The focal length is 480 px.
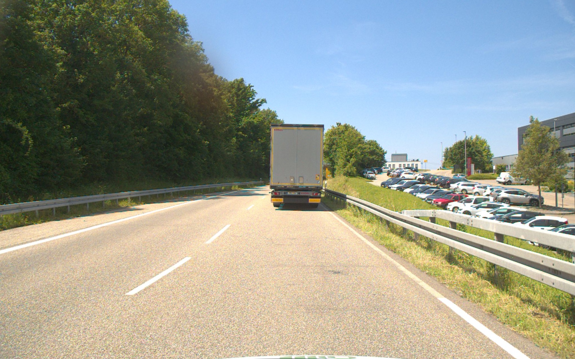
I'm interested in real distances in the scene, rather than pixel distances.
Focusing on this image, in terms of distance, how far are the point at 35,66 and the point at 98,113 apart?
587 cm

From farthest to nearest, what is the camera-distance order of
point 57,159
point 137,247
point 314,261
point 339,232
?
point 57,159
point 339,232
point 137,247
point 314,261

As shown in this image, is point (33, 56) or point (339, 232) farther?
point (33, 56)

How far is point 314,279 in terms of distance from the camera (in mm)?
7399

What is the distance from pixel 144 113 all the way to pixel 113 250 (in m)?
30.3

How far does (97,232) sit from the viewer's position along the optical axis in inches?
529

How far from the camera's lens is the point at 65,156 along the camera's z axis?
2510 cm

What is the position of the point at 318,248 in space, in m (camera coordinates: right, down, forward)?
(0.58, 1.53, 10.80)

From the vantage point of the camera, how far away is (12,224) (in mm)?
15900

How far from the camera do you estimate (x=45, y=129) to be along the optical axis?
2411cm

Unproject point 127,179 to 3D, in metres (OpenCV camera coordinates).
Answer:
(-12.82, 0.19, 37.63)

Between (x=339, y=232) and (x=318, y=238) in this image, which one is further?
(x=339, y=232)

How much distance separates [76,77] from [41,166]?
22.0ft

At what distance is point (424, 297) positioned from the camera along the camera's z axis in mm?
6445

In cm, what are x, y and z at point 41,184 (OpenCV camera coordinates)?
(-1306, 41, 2522)

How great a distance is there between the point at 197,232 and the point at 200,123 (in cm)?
4938

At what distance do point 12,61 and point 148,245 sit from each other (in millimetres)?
16229

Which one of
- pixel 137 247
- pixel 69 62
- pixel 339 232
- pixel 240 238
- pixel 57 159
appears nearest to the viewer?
pixel 137 247

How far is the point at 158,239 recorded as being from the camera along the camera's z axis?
12.0 meters

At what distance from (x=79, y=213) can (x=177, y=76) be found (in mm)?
25256

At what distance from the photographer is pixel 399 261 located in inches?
361

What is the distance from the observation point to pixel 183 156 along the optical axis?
48.6m

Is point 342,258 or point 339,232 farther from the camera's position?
point 339,232
